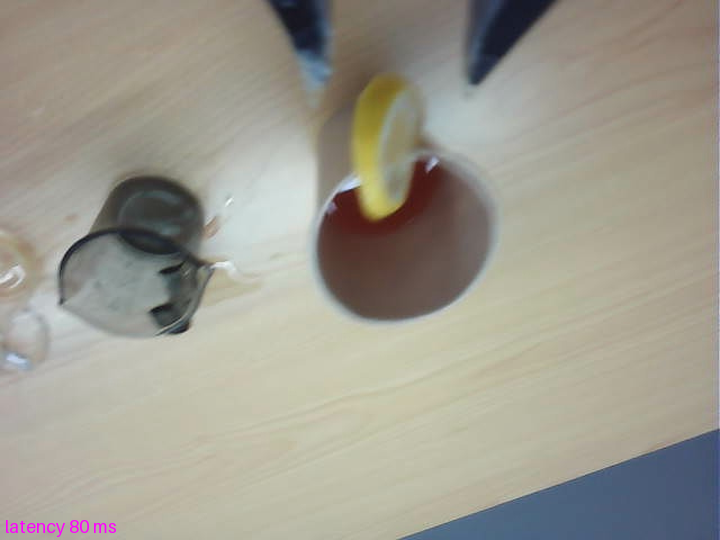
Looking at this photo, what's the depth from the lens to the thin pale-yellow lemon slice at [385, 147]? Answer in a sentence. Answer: It's 158 millimeters away.
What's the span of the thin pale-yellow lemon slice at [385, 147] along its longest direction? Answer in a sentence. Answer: My estimate is 45 millimeters.
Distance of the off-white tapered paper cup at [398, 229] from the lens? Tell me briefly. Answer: Looks like 253 millimeters.
